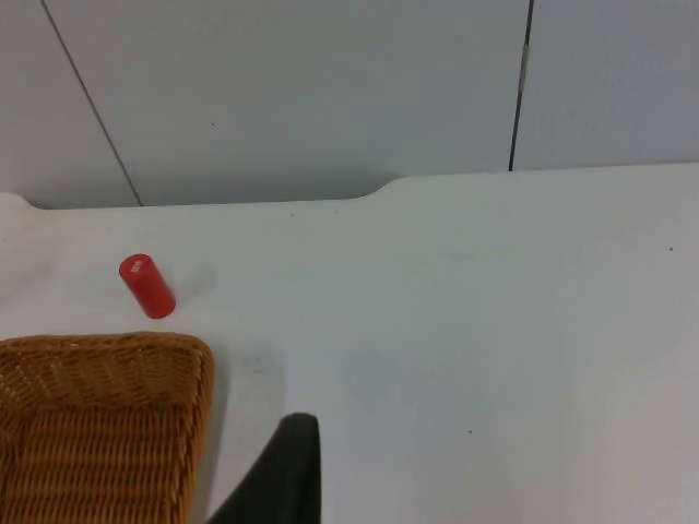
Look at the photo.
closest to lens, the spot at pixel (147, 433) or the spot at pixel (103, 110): The spot at pixel (147, 433)
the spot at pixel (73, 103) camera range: 64 cm
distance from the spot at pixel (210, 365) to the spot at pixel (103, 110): 30 cm
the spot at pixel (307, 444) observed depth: 10 cm
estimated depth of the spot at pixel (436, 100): 63 cm
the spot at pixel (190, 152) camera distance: 69 cm
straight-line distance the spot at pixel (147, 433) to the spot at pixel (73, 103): 33 cm
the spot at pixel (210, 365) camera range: 50 cm
